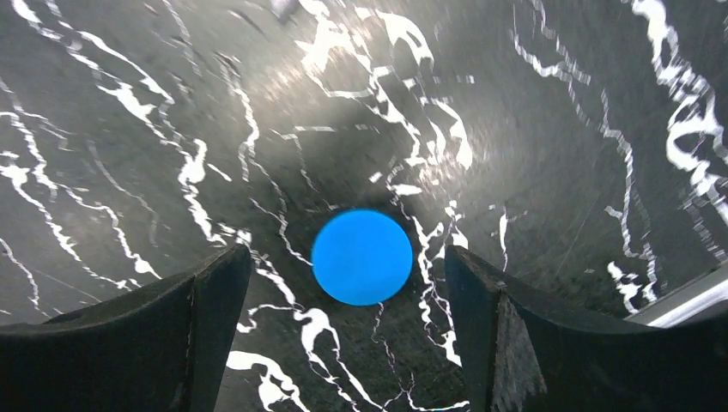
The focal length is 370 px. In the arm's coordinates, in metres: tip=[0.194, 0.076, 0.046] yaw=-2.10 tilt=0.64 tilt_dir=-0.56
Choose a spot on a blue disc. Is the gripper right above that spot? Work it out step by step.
Blue disc: at (362, 257)
Going straight down, the gripper lands at: (346, 231)
Error right in the picture ≈ 0.008 m
Error up in the picture ≈ -0.014 m
Picture right, in the arm's axes = (cos(yaw), sin(yaw)) = (cos(-2.10), sin(-2.10)) = (-0.505, -0.863)
Picture up, in the arm's axes = (-sin(yaw), cos(yaw)) = (0.863, -0.505)
Move = error right × picture right + error up × picture up = 0.008 × (-0.505, -0.863) + (-0.014) × (0.863, -0.505) = (-0.016, 0.000) m
Target = tip + move = (0.194, 0.076) + (-0.016, 0.000) = (0.178, 0.076) m
Length of the move = √((-0.016)² + 0.000²) = 0.016 m
Lined up (within 0.02 m)? 0.016 < 0.02, so yes
